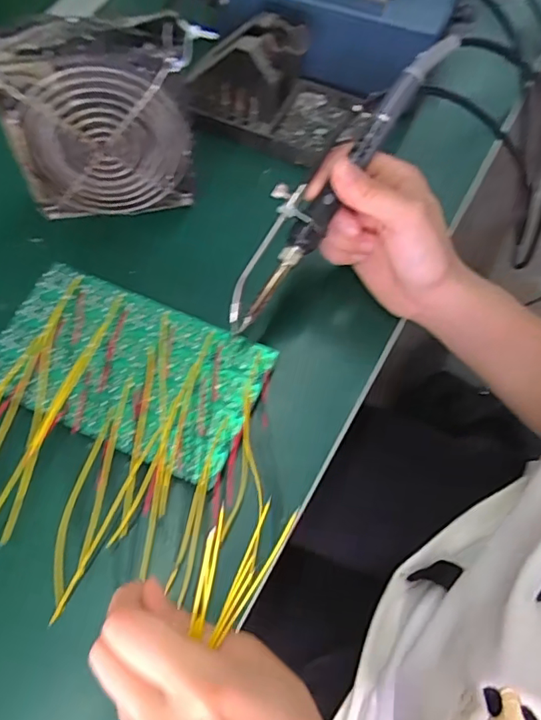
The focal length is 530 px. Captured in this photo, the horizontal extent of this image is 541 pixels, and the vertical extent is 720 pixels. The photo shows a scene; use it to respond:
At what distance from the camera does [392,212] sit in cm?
33.2

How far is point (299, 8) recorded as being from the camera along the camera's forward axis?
44.1 cm

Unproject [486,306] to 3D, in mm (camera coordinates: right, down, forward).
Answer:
(139, -33, 369)

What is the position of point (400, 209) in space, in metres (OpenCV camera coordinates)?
(0.075, -0.087, 0.332)

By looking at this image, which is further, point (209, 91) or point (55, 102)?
point (209, 91)

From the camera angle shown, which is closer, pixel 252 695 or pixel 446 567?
pixel 252 695

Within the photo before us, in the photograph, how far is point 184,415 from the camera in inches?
12.94

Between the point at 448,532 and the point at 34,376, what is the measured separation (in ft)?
1.102

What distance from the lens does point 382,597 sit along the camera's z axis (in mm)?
432

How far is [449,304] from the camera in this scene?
360 millimetres

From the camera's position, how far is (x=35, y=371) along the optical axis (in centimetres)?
33.5

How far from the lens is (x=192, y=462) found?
31.5 cm

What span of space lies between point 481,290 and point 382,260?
0.213ft

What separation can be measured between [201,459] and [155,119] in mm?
222

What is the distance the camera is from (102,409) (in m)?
0.327

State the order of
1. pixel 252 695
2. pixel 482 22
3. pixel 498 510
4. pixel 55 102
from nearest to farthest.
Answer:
1. pixel 252 695
2. pixel 55 102
3. pixel 498 510
4. pixel 482 22

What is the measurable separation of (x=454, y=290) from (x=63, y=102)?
0.270 meters

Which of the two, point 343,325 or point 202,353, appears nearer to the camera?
point 202,353

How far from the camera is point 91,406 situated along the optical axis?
328 mm

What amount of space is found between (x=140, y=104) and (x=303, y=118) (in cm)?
17.4

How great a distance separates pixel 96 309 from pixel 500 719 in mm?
324

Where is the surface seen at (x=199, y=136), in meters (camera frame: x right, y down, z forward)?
(-0.061, -0.185, 0.461)

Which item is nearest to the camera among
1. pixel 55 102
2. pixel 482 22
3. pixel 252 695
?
pixel 252 695
